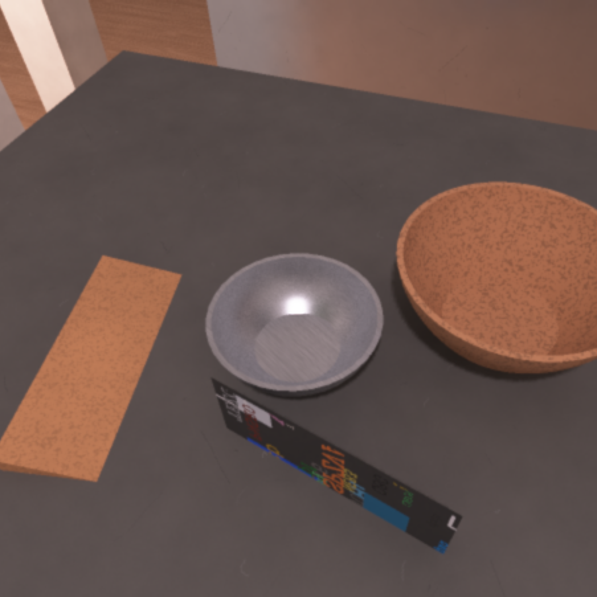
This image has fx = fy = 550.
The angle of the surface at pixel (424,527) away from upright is 0°.
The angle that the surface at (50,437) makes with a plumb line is 77°.
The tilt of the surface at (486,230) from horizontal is 58°.
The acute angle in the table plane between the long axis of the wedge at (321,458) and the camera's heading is 53°.
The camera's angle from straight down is 41°.
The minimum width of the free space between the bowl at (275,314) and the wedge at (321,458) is 0.01 m.
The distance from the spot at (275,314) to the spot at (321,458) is 0.11 m.
